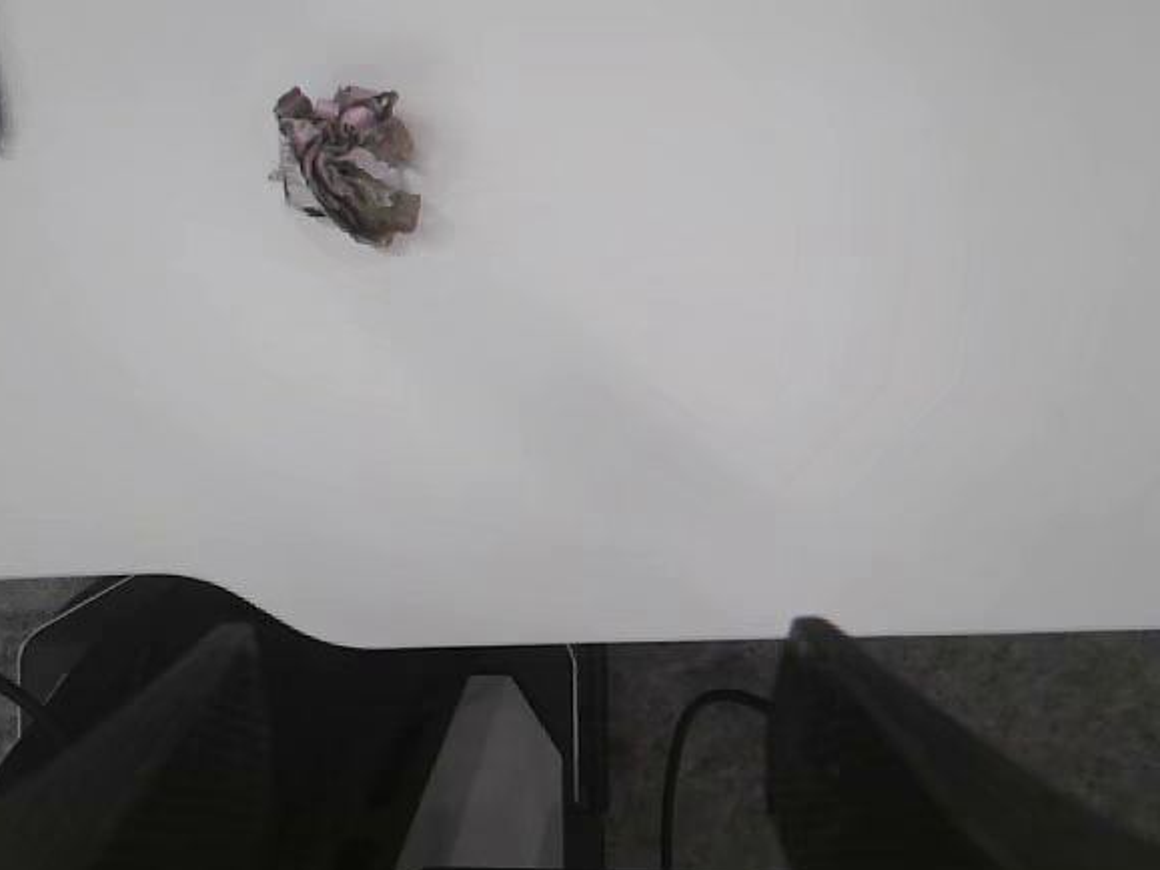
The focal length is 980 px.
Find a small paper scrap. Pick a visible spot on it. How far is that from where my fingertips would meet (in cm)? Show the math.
Where the fingertips would meet: at (513, 648), depth ≈ 12.1 cm
Small paper scrap: at (343, 145), depth ≈ 26.4 cm
Ahead = object depth - fingertip depth = 26.4 - 12.1 = 14.3 cm
Right of the fingertips ≈ -4.7 cm
Down from the fingertips ≈ -10.5 cm
Total distance = √(ahead² + right² + down²) = √(14.3² + (-4.7)² + (-10.5)²) = 18.4 cm
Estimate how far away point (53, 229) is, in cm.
29.5
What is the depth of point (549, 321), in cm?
28.3
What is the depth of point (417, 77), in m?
0.284
